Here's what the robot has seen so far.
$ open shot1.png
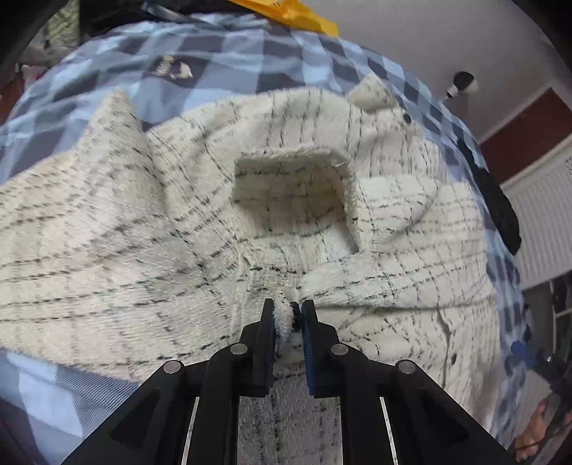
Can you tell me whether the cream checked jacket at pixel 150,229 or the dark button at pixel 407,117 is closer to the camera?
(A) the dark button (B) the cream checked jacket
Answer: B
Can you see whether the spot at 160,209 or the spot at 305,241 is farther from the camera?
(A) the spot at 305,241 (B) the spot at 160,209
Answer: A
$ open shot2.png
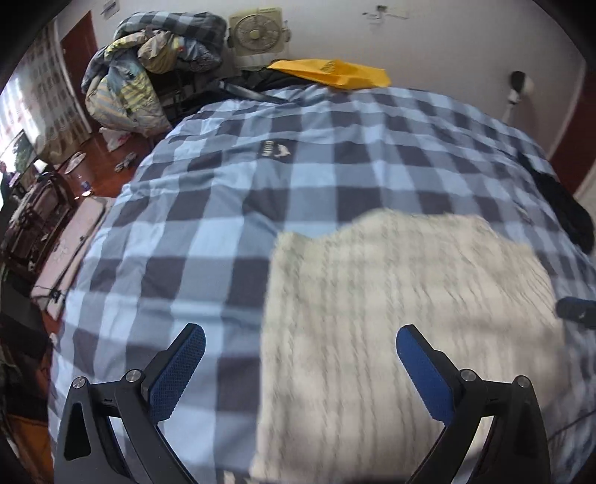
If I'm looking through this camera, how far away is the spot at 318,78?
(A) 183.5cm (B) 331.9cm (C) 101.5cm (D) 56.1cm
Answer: D
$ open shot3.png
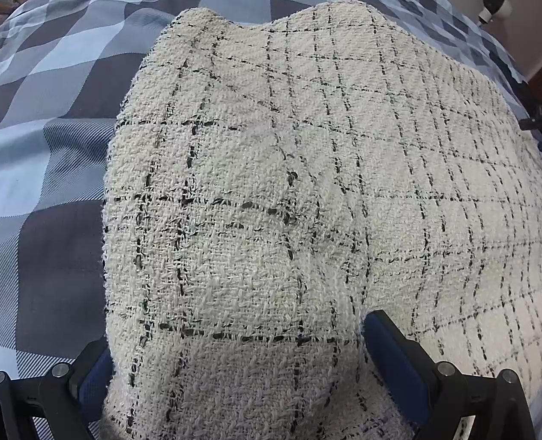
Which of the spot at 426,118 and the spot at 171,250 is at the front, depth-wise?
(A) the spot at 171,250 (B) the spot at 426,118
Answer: A
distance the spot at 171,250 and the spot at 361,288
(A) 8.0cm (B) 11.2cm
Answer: A
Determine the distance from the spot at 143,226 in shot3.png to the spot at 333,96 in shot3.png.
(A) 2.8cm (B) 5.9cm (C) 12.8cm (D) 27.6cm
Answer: C
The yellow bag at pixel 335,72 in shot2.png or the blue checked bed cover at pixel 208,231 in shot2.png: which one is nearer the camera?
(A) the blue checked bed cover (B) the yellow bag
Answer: A
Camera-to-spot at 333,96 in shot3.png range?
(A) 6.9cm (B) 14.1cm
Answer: B
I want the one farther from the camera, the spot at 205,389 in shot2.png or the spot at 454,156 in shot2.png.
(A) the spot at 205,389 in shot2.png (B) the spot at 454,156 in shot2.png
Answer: B
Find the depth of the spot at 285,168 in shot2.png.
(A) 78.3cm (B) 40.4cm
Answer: B
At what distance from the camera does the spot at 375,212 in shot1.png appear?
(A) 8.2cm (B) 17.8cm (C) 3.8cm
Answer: B
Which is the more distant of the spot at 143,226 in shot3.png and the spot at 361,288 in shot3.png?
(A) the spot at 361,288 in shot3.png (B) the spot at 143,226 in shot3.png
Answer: A
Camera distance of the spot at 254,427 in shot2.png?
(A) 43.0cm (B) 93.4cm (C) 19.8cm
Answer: C
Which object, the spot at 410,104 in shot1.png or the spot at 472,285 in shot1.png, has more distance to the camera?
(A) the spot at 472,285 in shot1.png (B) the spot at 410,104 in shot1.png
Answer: B
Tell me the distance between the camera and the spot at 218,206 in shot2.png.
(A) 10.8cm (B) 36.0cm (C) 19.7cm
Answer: B
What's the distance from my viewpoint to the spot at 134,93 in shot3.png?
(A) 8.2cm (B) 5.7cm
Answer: A
